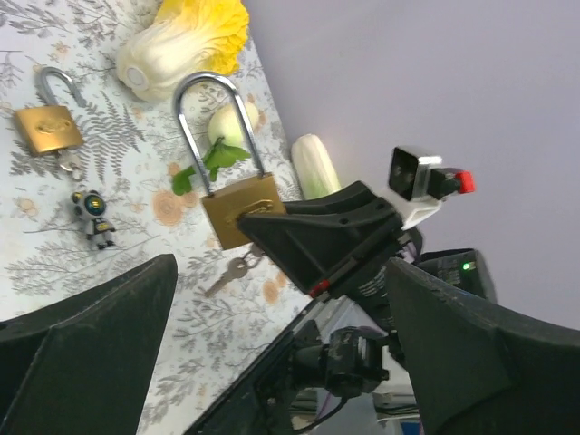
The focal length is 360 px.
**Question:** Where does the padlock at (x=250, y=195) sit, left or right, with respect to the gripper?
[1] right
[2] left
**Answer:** 2

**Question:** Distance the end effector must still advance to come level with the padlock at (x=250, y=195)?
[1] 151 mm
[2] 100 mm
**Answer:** 2

